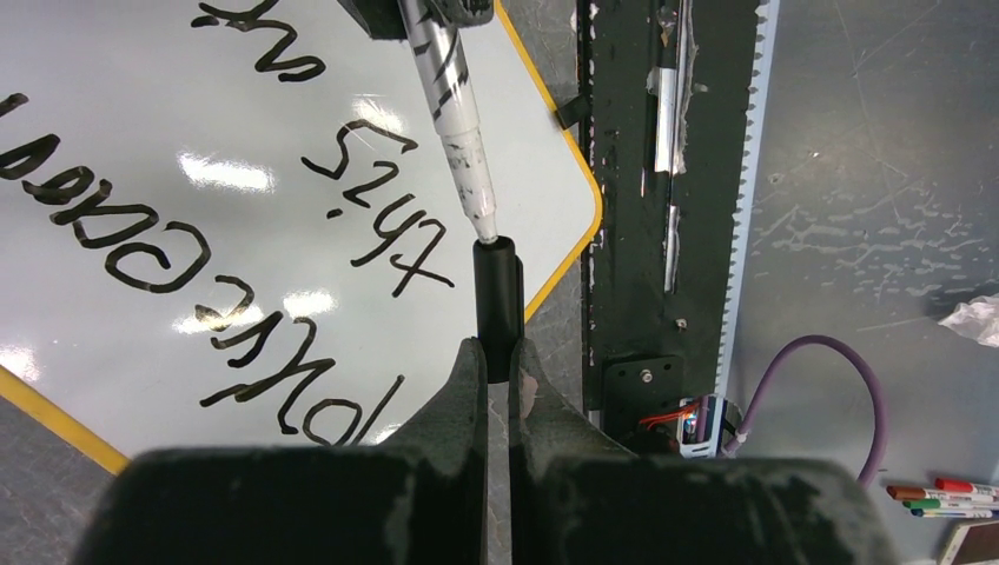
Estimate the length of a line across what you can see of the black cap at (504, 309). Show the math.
Actual span ≈ 1.2 cm
Edge pixels: (476, 311), (523, 308)
Span in pixels = √((523 − 476)² + (311 − 308)²) = 47 px
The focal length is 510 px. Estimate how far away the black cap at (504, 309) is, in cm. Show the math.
Distance = focal length × actual span / span in pixels = 510 × 1.2 / 47 = 13.0 cm
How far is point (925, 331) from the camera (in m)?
0.47
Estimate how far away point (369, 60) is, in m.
0.24
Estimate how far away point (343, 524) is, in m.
0.03
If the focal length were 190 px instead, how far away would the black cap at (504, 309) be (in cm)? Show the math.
Distance = focal length × actual span / span in pixels = 190 × 1.2 / 47 = 4.9 cm
